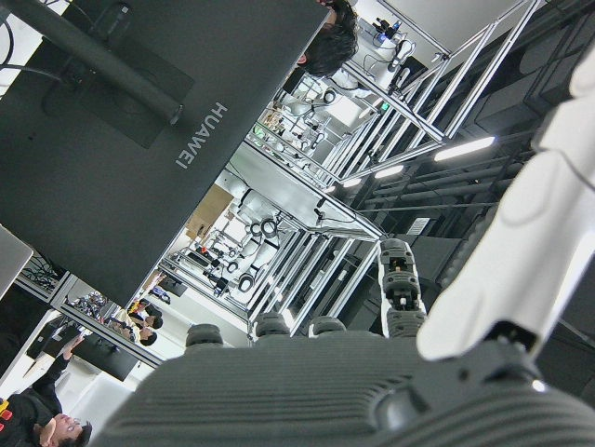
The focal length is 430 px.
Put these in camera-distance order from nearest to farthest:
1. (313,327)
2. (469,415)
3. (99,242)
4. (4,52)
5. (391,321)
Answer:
(469,415)
(391,321)
(313,327)
(99,242)
(4,52)

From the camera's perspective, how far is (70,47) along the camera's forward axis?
1.729 ft

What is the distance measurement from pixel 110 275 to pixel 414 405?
601 mm

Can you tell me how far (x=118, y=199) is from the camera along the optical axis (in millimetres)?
605

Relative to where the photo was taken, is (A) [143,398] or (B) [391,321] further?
(B) [391,321]

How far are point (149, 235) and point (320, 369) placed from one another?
560 mm

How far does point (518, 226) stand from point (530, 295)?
0.042ft

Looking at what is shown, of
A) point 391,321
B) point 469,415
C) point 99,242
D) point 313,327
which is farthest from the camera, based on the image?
point 99,242

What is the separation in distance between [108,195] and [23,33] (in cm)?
32.7

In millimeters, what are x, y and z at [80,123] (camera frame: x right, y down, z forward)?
(-309, -146, 608)

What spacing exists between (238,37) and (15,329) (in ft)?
6.548

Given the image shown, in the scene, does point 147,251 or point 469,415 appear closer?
point 469,415

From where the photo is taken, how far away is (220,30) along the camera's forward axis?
62.1 centimetres

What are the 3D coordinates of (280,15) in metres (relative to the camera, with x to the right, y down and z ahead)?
(-0.027, -0.307, 0.628)

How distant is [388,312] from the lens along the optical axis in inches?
6.84

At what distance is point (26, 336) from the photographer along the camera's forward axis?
1.971 m

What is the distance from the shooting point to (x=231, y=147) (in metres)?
0.616

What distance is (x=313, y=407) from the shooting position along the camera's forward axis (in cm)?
7.9

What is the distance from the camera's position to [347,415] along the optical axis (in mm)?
77

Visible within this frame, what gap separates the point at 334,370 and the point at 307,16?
63.9 cm

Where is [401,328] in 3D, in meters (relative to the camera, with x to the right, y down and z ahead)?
(0.039, 0.039, 0.166)

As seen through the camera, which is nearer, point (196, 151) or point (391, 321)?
point (391, 321)

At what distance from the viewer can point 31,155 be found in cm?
60.9
